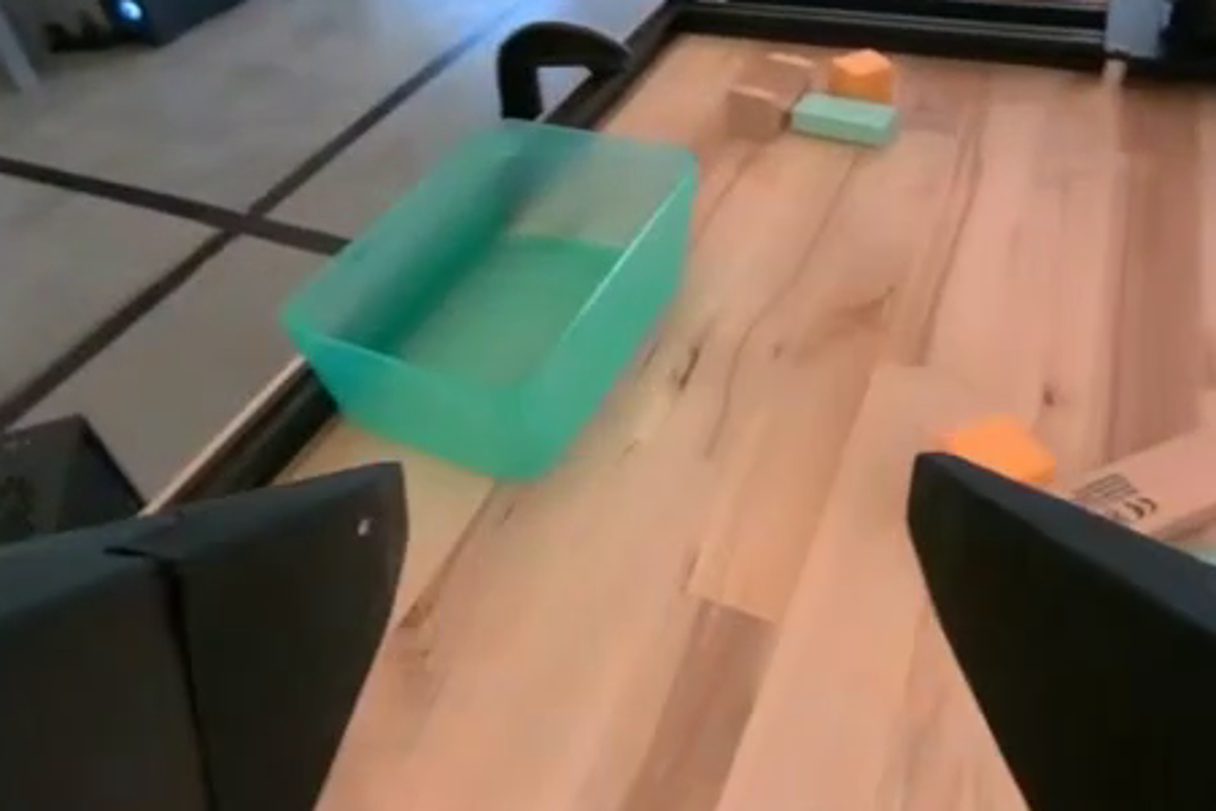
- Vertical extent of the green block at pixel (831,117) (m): 0.015
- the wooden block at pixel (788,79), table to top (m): 0.027
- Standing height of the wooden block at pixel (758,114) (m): 0.026
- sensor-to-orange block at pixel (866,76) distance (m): 0.560
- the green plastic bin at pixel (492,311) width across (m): 0.199
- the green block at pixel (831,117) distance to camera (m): 0.547
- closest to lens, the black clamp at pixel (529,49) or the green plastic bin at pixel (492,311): green plastic bin
